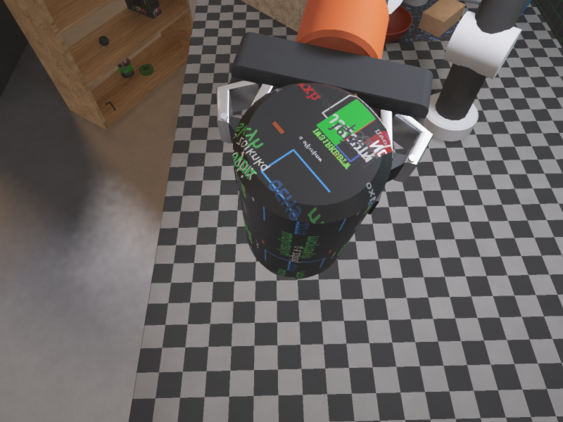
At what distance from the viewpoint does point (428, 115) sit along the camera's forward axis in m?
0.706

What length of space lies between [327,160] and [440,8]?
0.877 m

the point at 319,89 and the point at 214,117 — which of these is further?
the point at 214,117

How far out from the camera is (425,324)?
0.543 meters

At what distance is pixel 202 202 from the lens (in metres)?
0.651

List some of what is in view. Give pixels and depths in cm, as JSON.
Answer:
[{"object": "jar", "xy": [307, 174], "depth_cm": 17.2}]

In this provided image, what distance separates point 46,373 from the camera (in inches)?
51.32

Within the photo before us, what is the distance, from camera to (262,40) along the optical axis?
265mm

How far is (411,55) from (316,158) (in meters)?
0.782

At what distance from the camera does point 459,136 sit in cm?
70.3

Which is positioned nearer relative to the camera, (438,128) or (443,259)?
(443,259)

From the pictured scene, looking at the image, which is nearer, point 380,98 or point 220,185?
point 380,98

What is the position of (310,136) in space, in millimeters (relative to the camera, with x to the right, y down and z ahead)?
(13, -33, 179)

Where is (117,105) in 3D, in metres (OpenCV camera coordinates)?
(-0.794, -0.508, 1.938)

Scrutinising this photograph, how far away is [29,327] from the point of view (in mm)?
1383

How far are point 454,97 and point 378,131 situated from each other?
55.7cm

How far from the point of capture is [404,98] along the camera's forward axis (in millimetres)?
252

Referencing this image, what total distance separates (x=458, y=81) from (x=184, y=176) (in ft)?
1.547
